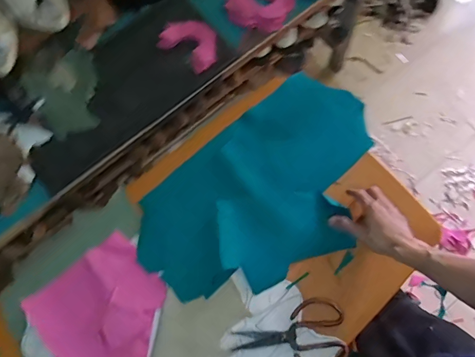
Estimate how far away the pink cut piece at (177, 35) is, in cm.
94.0
